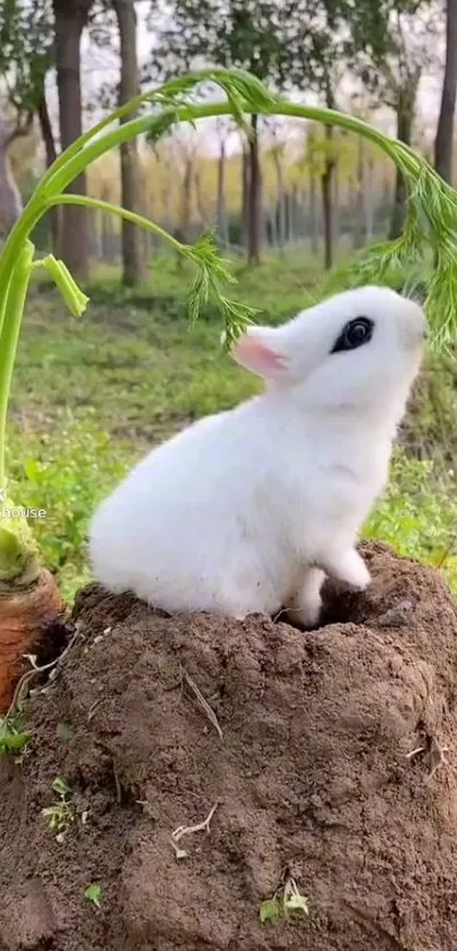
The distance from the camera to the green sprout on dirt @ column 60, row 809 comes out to 61 cm.
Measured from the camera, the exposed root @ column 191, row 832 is 58 cm away.
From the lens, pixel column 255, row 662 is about 60 cm away.
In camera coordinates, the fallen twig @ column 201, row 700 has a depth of 60 cm.
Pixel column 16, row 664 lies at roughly 68 cm from the camera.
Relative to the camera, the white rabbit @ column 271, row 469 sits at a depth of 62 cm.
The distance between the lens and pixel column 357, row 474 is 63 cm.
